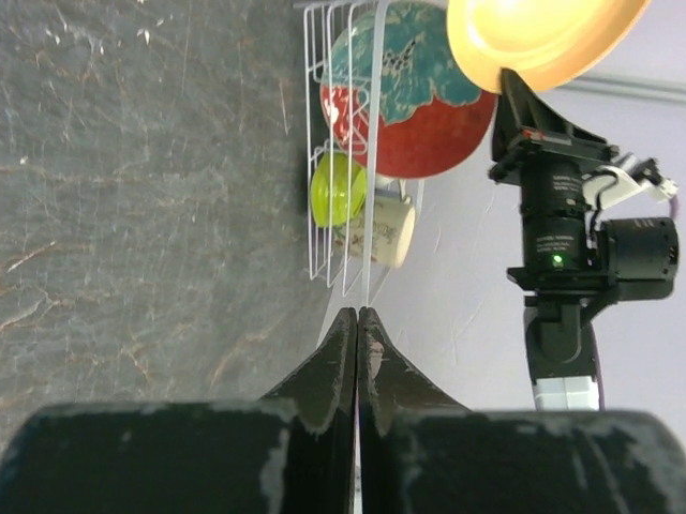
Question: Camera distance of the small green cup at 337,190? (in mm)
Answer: 602 millimeters

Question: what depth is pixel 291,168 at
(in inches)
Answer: 23.5 inches

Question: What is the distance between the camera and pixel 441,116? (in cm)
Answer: 57.2 centimeters

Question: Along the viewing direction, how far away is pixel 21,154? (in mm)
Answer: 276 millimeters

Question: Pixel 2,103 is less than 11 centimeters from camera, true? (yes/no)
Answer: no

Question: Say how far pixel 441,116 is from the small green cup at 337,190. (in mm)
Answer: 160 millimeters

